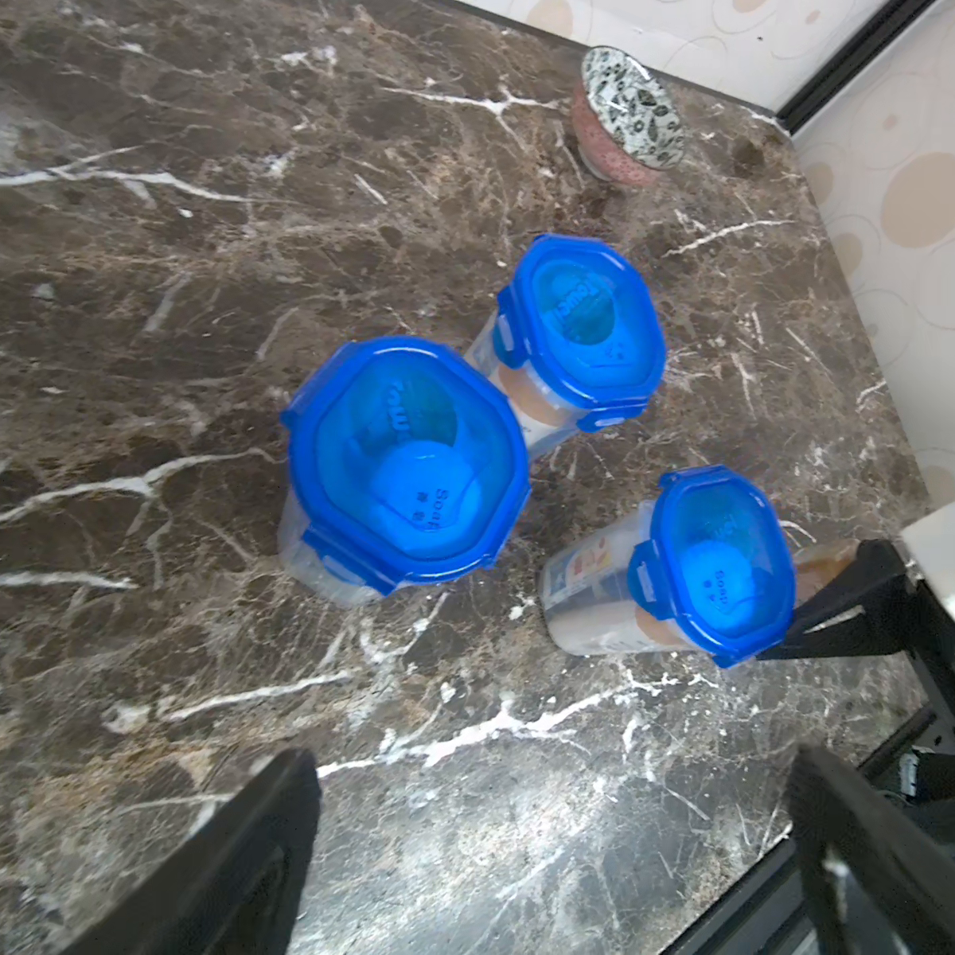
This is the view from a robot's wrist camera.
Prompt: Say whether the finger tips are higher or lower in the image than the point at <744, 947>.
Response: The finger tips are higher in the image.

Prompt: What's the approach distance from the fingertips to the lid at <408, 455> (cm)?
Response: It's 10.7 centimeters.

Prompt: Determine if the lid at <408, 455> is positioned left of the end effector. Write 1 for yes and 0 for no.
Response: 1

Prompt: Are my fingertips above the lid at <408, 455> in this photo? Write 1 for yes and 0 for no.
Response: 0.

